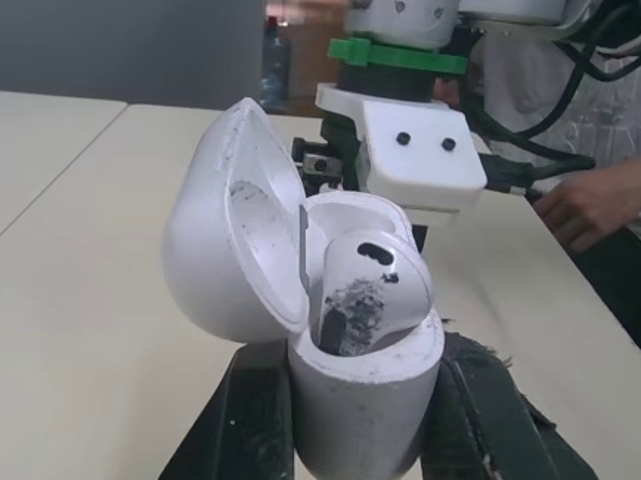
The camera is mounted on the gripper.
From the lens, the earbud is about 7cm away.
The depth of the lid is 7cm.
A string stretched from the earbud at pixel (x=375, y=276) to the lid at pixel (x=235, y=245) would measure 2cm.
